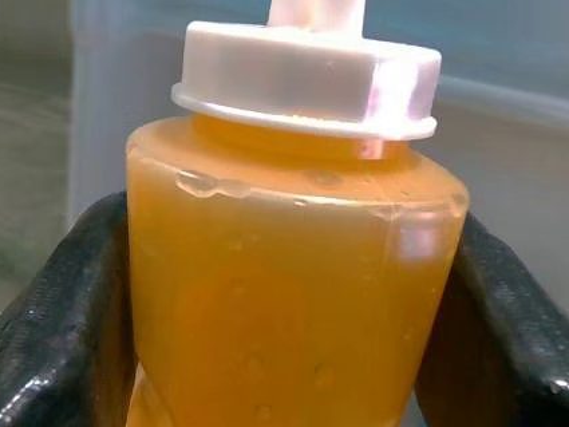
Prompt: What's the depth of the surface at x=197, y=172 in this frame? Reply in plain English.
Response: 6.2 centimeters or so.

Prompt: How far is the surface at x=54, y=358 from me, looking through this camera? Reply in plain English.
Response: Depth: 5.5 centimeters.

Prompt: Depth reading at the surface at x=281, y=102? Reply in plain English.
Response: 6.3 centimeters.

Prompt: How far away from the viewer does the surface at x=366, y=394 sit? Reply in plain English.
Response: Maybe 7.3 centimeters.

